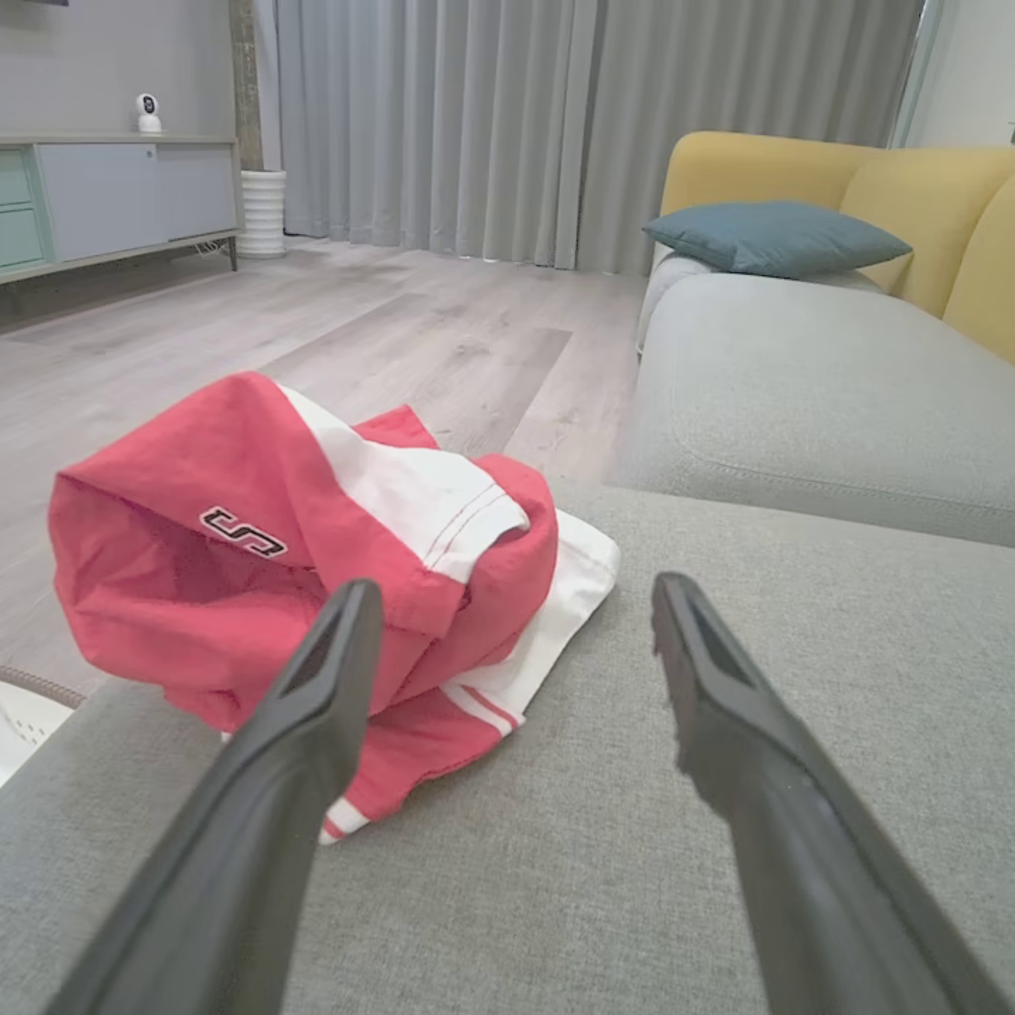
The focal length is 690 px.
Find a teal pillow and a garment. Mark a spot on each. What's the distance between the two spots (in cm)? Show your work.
Teal pillow: pixel (753, 237), depth ≈ 159.8 cm
Garment: pixel (251, 502), depth ≈ 22.2 cm
Difference across the image ≈ 94.9 cm
Depth difference = 159.8 - 22.2 = 137.6 cm
Straight-line distance = √(difference across the image² + depth difference²) = √(94.9² + 137.6²) = 167.2 cm
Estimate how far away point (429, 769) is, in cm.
24.0
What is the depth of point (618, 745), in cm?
27.4
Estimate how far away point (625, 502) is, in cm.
48.6
